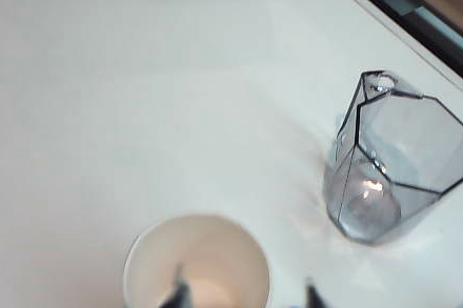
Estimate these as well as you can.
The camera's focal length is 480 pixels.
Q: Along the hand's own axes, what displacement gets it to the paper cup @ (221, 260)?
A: left: 3.5cm, down: 14.8cm and forward: 13.5cm
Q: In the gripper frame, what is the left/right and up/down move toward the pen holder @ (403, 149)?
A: right: 8.9cm and down: 13.2cm
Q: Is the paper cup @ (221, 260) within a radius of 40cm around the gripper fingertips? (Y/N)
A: Y
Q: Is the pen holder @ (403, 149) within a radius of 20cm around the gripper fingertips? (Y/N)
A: N
